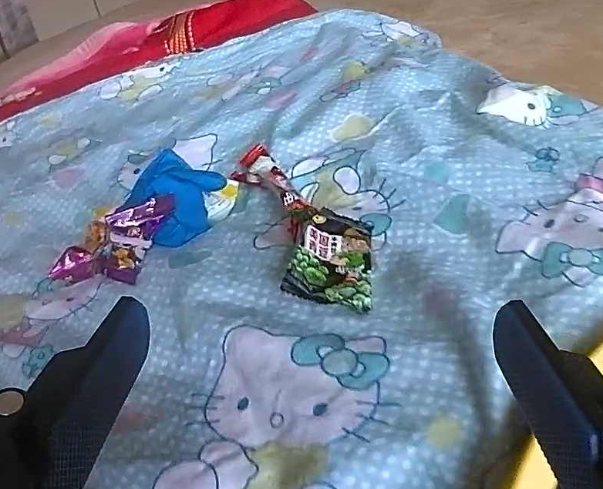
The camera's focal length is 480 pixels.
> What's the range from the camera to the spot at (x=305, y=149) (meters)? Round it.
0.38 meters
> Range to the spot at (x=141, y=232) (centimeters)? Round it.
31 centimeters
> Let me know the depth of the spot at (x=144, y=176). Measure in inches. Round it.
13 inches
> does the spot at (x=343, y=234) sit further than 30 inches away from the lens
No
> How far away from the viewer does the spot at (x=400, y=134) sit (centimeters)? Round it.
35 centimeters
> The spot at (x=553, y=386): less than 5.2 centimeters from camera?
No
